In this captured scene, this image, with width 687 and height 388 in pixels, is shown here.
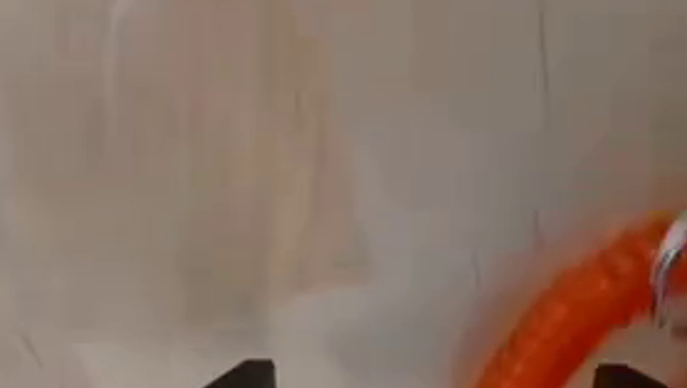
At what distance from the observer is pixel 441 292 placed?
115 mm

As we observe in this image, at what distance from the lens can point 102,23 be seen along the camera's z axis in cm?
9.6

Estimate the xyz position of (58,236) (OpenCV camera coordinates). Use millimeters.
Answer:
(-38, 6, 110)

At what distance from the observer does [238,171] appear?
0.11 meters

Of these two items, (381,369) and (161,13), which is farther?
(381,369)

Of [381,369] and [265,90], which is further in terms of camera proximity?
[381,369]

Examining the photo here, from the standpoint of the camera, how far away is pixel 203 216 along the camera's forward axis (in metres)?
0.11

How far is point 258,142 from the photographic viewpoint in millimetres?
104

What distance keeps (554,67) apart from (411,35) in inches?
0.72

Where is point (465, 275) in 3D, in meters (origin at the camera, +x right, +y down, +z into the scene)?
(0.018, 0.012, 0.114)

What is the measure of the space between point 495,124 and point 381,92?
1.5 centimetres

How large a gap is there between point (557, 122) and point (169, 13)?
0.05 metres

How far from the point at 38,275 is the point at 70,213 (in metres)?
0.01

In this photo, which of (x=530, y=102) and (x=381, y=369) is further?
(x=381, y=369)

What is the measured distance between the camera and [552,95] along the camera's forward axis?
10.1cm

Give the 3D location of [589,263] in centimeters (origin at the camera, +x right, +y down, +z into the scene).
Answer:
(3.5, 1.0, 11.1)

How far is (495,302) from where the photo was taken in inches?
4.57

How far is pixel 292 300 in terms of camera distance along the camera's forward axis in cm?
11.5

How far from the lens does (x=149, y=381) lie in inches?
4.82

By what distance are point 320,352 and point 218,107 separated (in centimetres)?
4.1

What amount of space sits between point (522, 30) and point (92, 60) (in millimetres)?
51
